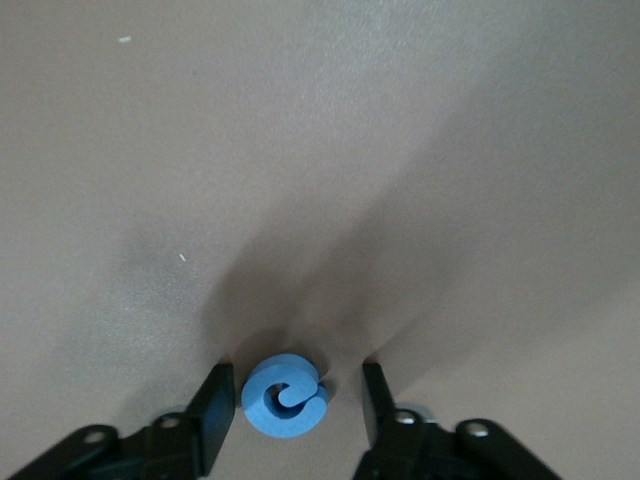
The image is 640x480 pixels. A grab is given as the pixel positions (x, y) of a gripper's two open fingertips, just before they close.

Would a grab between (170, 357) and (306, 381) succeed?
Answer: No

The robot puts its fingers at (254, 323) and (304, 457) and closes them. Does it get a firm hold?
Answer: Yes

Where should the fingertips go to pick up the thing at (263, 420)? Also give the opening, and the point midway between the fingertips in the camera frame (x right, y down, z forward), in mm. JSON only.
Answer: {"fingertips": [[218, 380], [352, 404]], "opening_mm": 54, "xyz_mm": [-15, 60, 153]}

